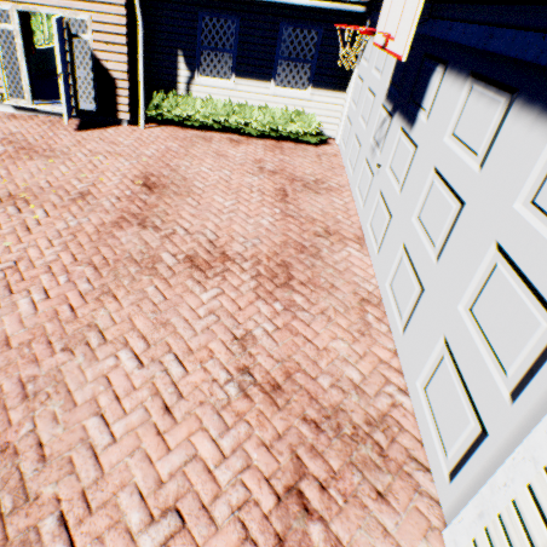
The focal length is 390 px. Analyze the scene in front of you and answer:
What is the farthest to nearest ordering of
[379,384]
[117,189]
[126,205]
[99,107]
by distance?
[99,107]
[117,189]
[126,205]
[379,384]

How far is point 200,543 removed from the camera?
2766 mm

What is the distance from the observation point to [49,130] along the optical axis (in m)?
8.49

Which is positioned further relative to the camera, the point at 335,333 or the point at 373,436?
the point at 335,333

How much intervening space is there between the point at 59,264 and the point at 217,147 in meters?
5.34

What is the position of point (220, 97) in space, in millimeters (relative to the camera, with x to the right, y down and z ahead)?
(-1427, -4749, 9888)

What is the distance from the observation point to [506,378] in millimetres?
2643

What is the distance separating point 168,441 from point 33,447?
3.46ft

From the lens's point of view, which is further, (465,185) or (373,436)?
(373,436)

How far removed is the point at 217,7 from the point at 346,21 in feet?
10.2

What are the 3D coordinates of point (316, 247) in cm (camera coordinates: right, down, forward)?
(62, -42, 598)

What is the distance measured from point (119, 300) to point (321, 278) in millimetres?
2623

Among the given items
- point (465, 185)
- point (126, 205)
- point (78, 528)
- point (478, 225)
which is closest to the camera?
point (78, 528)

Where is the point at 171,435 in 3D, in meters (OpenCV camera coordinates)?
(-0.87, 1.33, 3.30)

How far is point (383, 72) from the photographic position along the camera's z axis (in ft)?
21.6

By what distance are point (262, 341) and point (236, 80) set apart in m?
7.91

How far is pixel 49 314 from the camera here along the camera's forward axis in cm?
408

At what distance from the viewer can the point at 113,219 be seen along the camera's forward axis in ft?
18.9

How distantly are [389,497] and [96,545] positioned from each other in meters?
2.13

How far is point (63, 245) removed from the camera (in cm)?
507

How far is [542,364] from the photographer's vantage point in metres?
2.36

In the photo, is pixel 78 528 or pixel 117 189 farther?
pixel 117 189

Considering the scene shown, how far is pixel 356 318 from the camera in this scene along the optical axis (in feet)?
15.8
